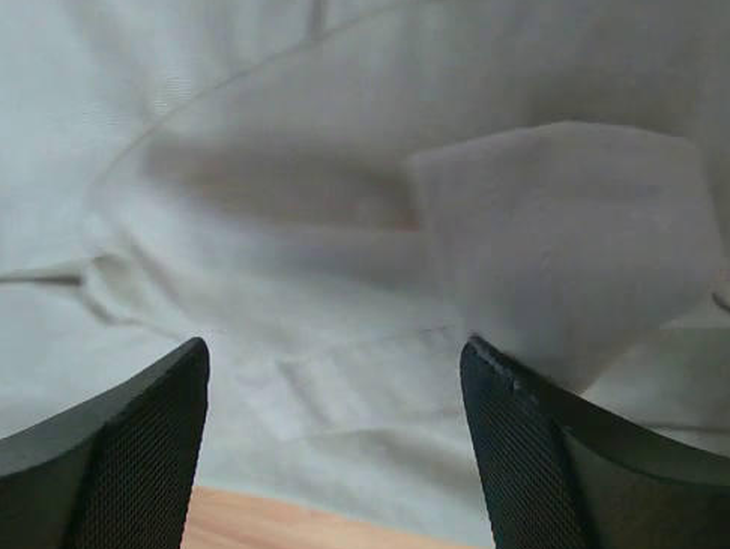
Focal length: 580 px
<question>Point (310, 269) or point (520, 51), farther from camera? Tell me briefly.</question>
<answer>Point (310, 269) is further away.</answer>
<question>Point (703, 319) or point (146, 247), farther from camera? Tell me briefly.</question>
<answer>Point (146, 247) is further away.</answer>
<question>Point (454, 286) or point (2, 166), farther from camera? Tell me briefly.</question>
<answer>Point (2, 166) is further away.</answer>
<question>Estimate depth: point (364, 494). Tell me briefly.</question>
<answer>Around 8.5 in.</answer>
